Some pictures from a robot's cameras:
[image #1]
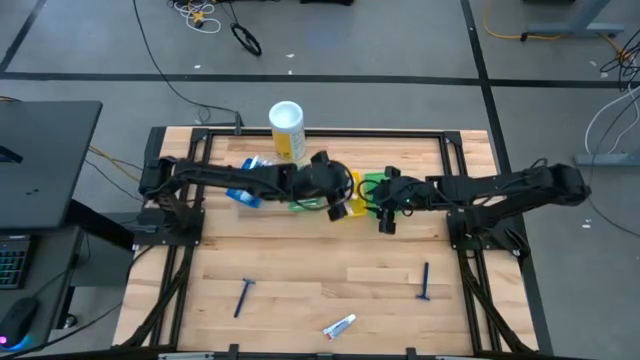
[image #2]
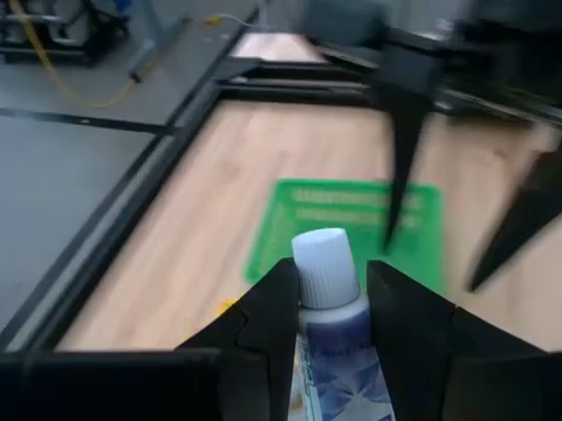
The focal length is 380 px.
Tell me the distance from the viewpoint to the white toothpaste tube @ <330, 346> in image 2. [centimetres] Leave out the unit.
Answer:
9.4
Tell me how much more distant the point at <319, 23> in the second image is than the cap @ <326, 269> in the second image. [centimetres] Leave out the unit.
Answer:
4.8
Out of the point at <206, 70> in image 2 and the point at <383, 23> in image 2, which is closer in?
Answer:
point at <383, 23> in image 2
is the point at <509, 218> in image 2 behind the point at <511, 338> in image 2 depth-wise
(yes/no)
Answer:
Yes.
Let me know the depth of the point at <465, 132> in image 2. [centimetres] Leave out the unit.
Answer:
42.5
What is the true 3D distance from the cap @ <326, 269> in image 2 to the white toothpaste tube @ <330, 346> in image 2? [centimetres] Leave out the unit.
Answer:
1.9
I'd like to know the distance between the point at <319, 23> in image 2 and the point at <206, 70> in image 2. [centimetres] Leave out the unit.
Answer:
234.9
